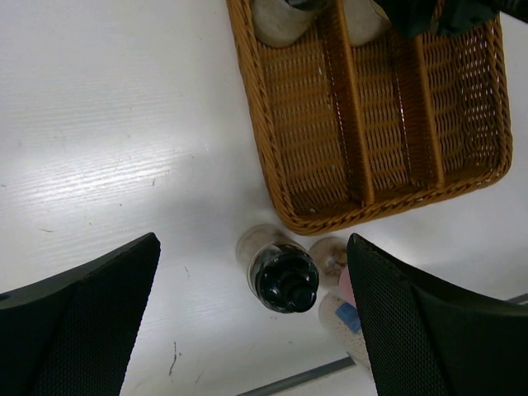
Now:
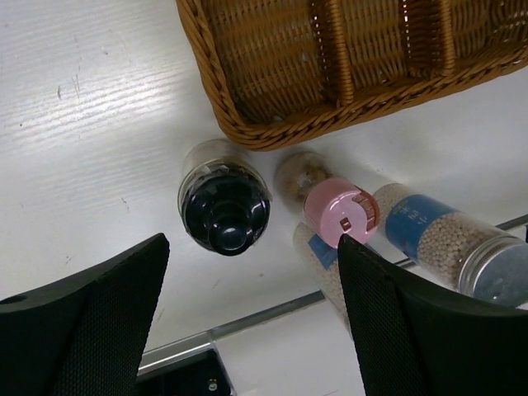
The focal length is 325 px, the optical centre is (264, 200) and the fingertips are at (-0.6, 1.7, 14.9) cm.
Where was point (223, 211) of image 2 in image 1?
[293, 279]
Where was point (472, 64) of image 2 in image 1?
[456, 180]
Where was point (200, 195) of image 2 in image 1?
[273, 266]
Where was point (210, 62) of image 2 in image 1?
[277, 171]
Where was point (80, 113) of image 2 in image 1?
[165, 199]
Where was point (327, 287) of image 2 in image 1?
[357, 349]
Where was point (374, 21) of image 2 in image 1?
[384, 145]
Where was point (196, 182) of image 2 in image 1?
[270, 257]
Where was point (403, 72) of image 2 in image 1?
[405, 181]
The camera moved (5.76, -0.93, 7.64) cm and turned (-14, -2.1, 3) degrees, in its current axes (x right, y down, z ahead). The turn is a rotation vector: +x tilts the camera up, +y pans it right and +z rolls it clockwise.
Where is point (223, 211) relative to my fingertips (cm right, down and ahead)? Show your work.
In image 1: (293, 279)
Lens distortion: small
With the camera's turn undone = (293, 279) rotated by (14, 2.1, -3) degrees = (306, 196)
Disparity in x = 306 − 223 = 83 px
Pixels from centre = 306 − 264 = 42 px
Depth = (focal length × move right − pixels from centre × move ahead) ÷ disparity = (325 × 5.76 − 42 × 7.64) ÷ 83 = (1872 − 320.88) ÷ 83 = 1551.12 ÷ 83 = 18.7 cm
Right of the camera = (x − centre x) × depth ÷ focal length = (223 − 264) × 18.7 ÷ 325 = -2.4 cm
Down from the camera = (y − centre y) × depth ÷ focal length = (211 − 200) × 18.7 ÷ 325 = 0.6 cm
Offset = (right, down, depth) − fingertips = (-2.4, 0.6, 18.7) − (-0.6, 1.7, 14.9) = (-1.8, -1.1, 3.8) cm
Would closing now pinch that exact spot? no
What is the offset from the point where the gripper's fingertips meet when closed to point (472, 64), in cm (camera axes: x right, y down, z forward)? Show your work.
In image 1: (456, 180)
Lens distortion: small
With the camera's turn undone = (456, 180) rotated by (14, 2.1, -3) degrees = (479, 85)
Disparity in y = 85 − 64 = 21 px
Pixels from centre = 85 − 200 = -115 px
Depth = (focal length × move down − pixels from centre × move ahead) ÷ disparity = (325 × (-0.93) − (-115) × 7.64) ÷ 21 = (-302.25 − (-878.6)) ÷ 21 = 576.35 ÷ 21 = 27.4 cm
Right of the camera ≈ 17.8 cm
Down from the camera ≈ -11.7 cm
Offset = (right, down, depth) − fingertips = (17.8, -11.7, 27.4) − (-0.6, 1.7, 14.9) = (18.4, -13.4, 12.5) cm
Would closing now pinch that exact spot? no
